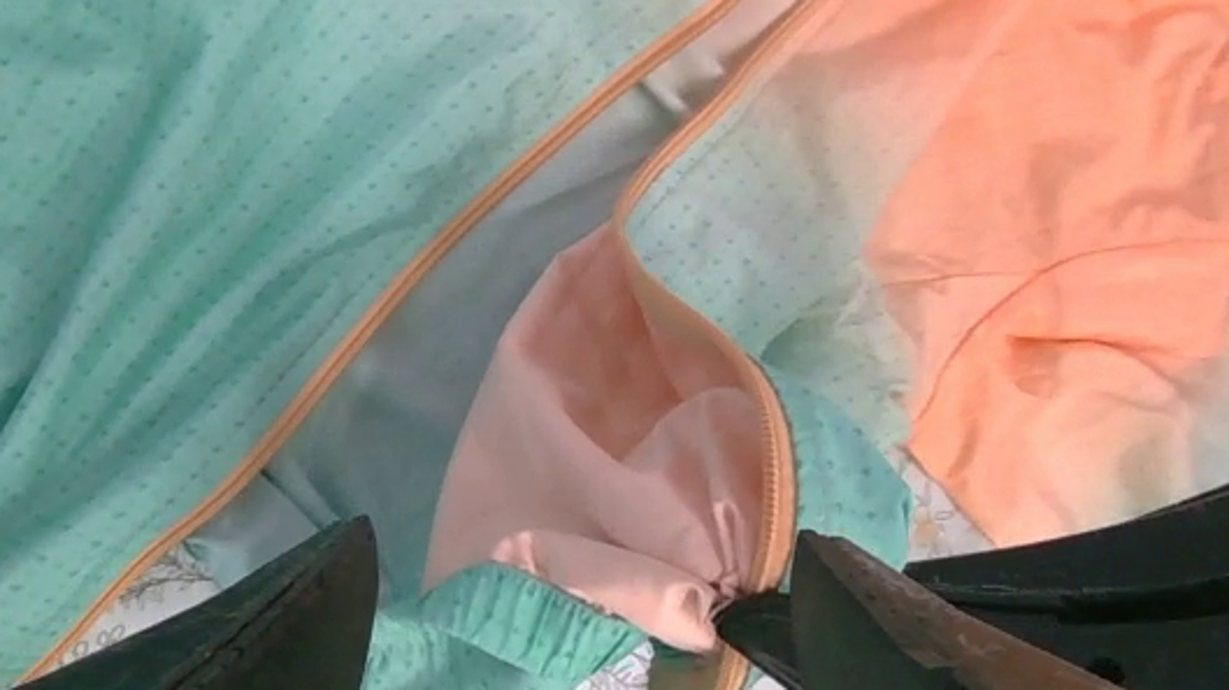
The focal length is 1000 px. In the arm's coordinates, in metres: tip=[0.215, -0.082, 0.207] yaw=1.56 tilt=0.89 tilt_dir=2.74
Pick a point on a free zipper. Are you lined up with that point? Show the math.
Free zipper: pixel (370, 324)
Going straight down, the gripper lands at: (331, 447)
Error right in the image ≈ 0.011 m
Error up in the image ≈ 0.040 m
Image right, in the arm's axes = (cos(yaw), sin(yaw)) = (cos(1.56), sin(1.56)) = (0.011, 1.000)
Image up, in the arm's axes = (-sin(yaw), cos(yaw)) = (-1.000, 0.011)
Move = error right × image right + error up × image up = 0.011 × (0.011, 1.000) + 0.040 × (-1.000, 0.011) = (-0.040, 0.011) m
Target = tip + move = (0.215, -0.082) + (-0.040, 0.011) = (0.175, -0.071) m
Distance to move = √((-0.040)² + 0.011²) = 0.041 m
Lined up (within 0.02 m)? 0.041 ≥ 0.02, so no
